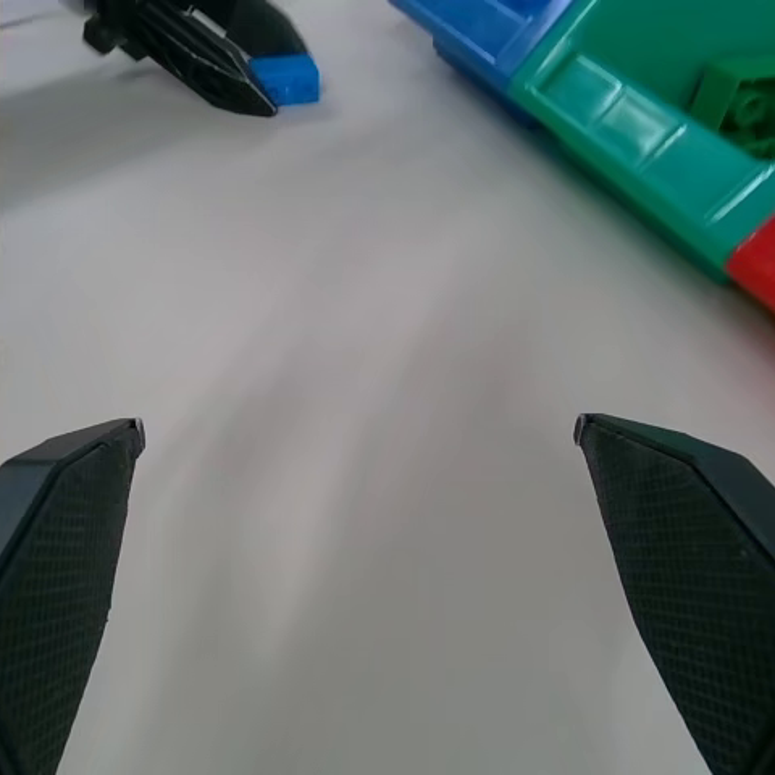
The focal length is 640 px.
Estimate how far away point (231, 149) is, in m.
0.282
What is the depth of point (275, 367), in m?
0.201
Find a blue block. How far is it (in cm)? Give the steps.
Position in the image: (289, 79)
Edges: (260, 82), (318, 78)
Size in the image = sqrt((318 - 260)**2 + (82 - 78)**2) = 58 px
Real size ~ 2.7 cm
Depth = focal length * real size / size in the image = 640 * 2.7 / 58 = 29.8 cm
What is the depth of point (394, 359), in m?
0.203
